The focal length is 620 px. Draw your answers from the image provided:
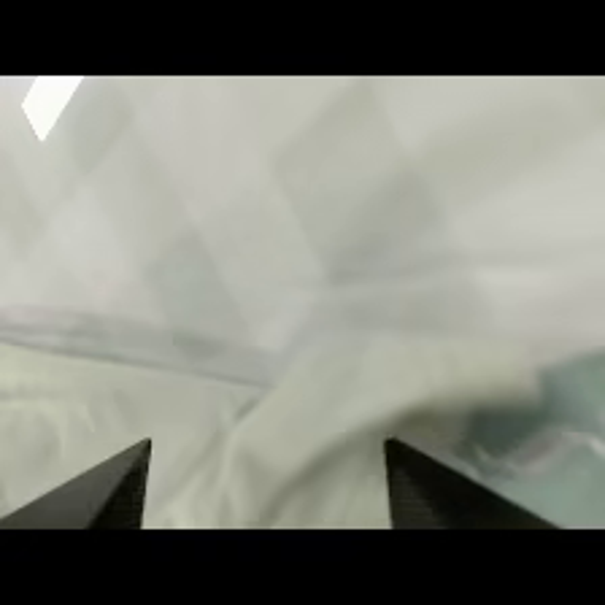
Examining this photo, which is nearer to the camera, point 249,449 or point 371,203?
point 371,203

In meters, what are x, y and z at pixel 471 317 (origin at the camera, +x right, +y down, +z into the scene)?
(0.055, -0.005, 0.164)

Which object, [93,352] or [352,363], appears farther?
[93,352]

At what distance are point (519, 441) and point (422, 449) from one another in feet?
0.10

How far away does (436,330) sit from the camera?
17.2 centimetres

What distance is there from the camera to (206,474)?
27.0 centimetres

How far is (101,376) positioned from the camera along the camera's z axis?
296mm

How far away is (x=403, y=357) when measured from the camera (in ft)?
0.60

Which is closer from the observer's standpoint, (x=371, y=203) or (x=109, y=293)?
(x=371, y=203)

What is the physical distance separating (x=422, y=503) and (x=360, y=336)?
5.2cm

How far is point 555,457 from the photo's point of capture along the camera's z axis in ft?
0.53

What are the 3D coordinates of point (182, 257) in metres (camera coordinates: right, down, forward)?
(-0.030, -0.029, 0.227)

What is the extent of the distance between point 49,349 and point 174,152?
15.1 centimetres

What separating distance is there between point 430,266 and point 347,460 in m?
0.08

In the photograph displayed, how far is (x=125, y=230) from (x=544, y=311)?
157mm

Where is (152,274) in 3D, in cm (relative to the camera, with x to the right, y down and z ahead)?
(-4.3, -2.4, 24.1)

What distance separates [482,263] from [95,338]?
18.6cm

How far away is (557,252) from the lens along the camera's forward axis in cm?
14.5

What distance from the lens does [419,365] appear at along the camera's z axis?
0.588ft

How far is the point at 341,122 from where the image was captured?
16.8 cm

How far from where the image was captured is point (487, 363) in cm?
16.5
